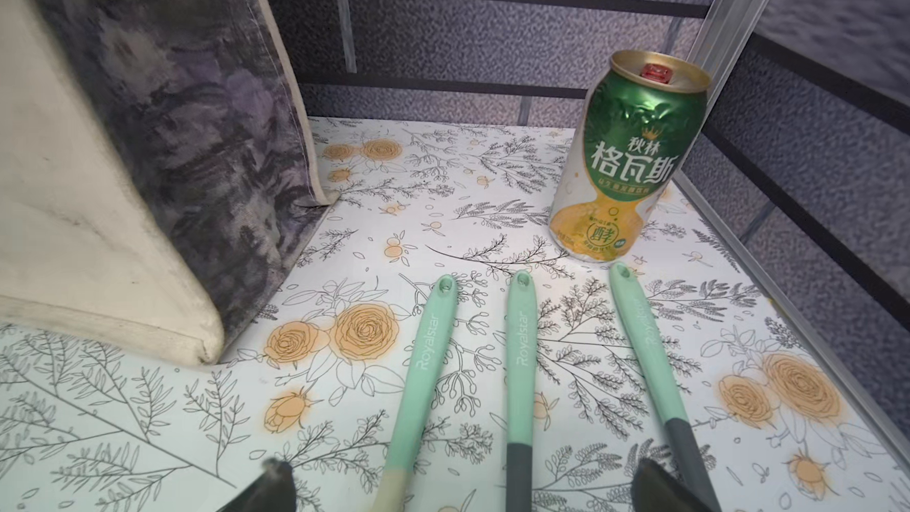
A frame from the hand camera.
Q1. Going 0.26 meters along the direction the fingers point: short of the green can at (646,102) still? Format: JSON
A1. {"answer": false}

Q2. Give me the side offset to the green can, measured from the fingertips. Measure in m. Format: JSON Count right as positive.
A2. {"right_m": 0.096}

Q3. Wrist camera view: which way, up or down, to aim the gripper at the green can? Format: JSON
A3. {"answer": "up"}

